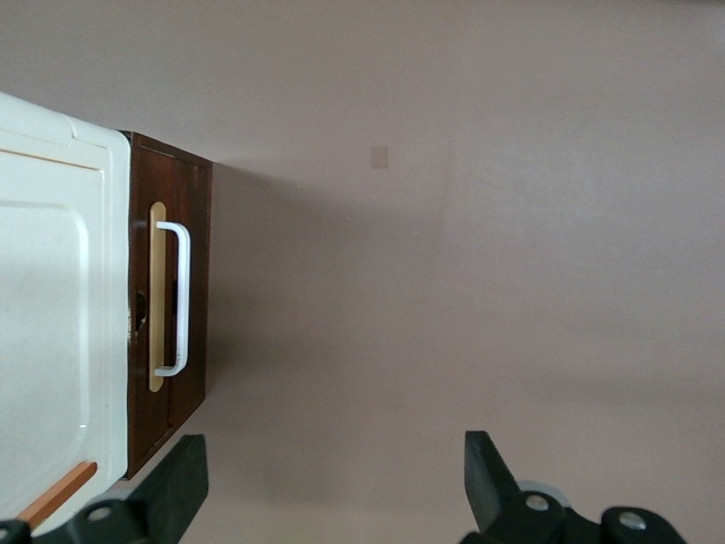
Left of the end effector or right of it, where's the white handle?
a. left
b. right
a
Need depth of the white handle from the camera.
a. 78.2cm
b. 46.8cm
b
vertical offset, wrist-cam image, gripper line to the white handle
a. 4.0cm down
b. 4.0cm up
b
